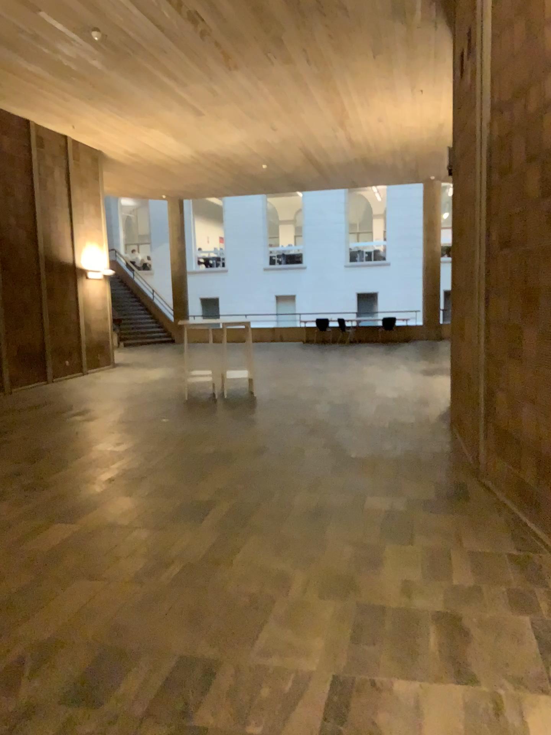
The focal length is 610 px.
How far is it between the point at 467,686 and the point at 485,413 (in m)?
2.66

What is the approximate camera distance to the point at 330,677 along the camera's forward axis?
2516 mm

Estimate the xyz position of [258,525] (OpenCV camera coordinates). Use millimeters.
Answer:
(-124, 1082, 4152)

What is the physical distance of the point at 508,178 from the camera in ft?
13.4

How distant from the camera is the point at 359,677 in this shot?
2.51 m

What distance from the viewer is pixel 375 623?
290cm

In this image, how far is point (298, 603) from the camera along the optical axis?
10.2 feet

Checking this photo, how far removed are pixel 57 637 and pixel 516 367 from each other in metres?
3.18

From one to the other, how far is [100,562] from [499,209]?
3477mm

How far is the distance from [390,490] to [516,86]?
9.72 ft

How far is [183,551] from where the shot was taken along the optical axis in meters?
3.77

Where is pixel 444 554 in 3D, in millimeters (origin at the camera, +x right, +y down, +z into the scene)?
(997, 1119, 3641)

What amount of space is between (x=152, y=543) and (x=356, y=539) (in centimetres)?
130

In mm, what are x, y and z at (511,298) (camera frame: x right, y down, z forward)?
(1607, -458, 4215)

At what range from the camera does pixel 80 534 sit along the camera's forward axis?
408 cm

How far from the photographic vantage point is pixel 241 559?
3625 millimetres

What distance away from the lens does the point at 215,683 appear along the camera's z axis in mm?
2494
